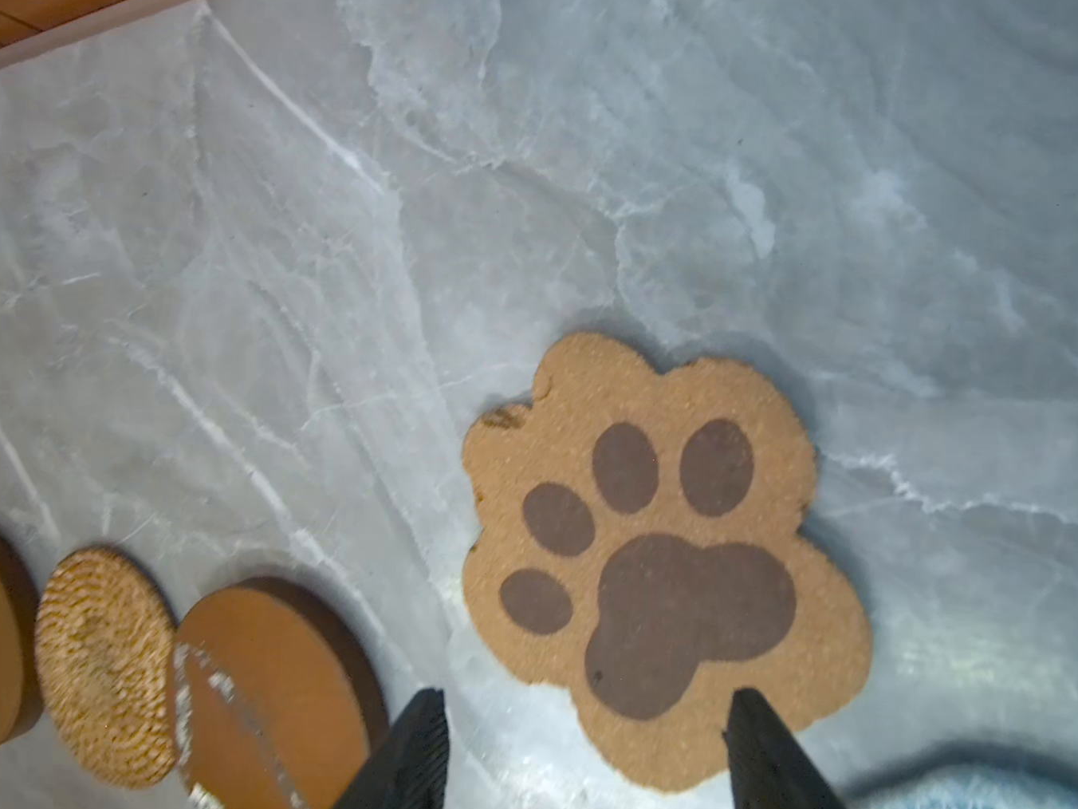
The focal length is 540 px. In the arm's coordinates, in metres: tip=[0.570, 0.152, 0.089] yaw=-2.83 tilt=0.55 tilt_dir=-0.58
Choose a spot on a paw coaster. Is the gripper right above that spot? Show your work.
Paw coaster: pixel (664, 561)
Where the gripper would land: (670, 587)
Offset right in the image ≈ -0.002 m
Offset up in the image ≈ 0.007 m
Image right, in the arm's axes = (cos(yaw), sin(yaw)) = (cos(-2.83), sin(-2.83)) = (-0.952, -0.307)
Image up, in the arm's axes = (-sin(yaw), cos(yaw)) = (0.307, -0.952)
Move = offset right * image right + offset up * image up = -0.002 * (-0.952, -0.307) + 0.007 * (0.307, -0.952) = (0.004, -0.006) m
New position = tip + move = (0.570, 0.152) + (0.004, -0.006) = (0.574, 0.146) m
Length of the move = sqrt(0.004^2 + (-0.006)^2) = 0.007 m
Lined up (within 0.02 m)? 0.007 < 0.02, so yes
